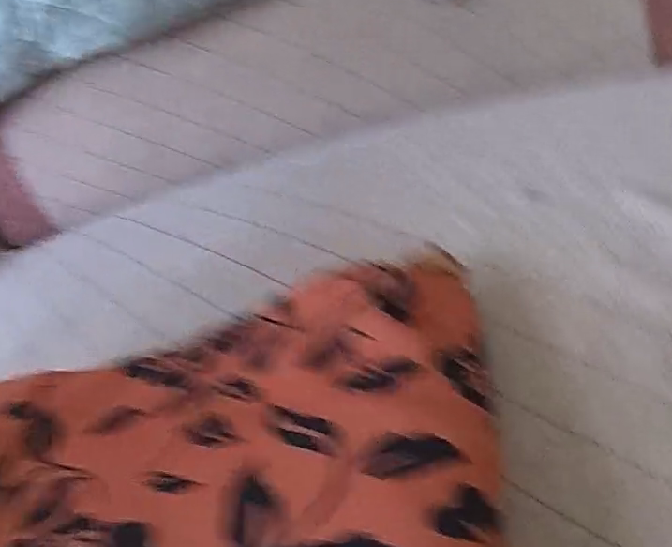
Operator: what is distance between the surface at (x=107, y=7) and the surface at (x=553, y=18)
Measure in inches. Tell me briefly.
Robot: Around 13.9 inches.
Operator: Calculate the distance from the surface at (x=636, y=316) to the surface at (x=275, y=129). Measure in inches. Tell me briefly.
Robot: 13.3 inches or so.
Operator: Estimate how far from the lens the surface at (x=325, y=153) is. Measure in inches. Tell me briefly.
Robot: Depth: 18.2 inches.
Operator: How far from the surface at (x=271, y=329) is the surface at (x=324, y=365)? Measure in inches. Tell me briefly.
Robot: Close to 1.5 inches.
Operator: Which of the surface at (x=324, y=365) or the surface at (x=107, y=7) is the shorter distance from the camera? Answer in a sentence.
Robot: I'd say the surface at (x=324, y=365).
Operator: From this vantage point, how far off is the surface at (x=275, y=129)? Measure in inches. Tell me briefly.
Robot: Estimated at 19.1 inches.
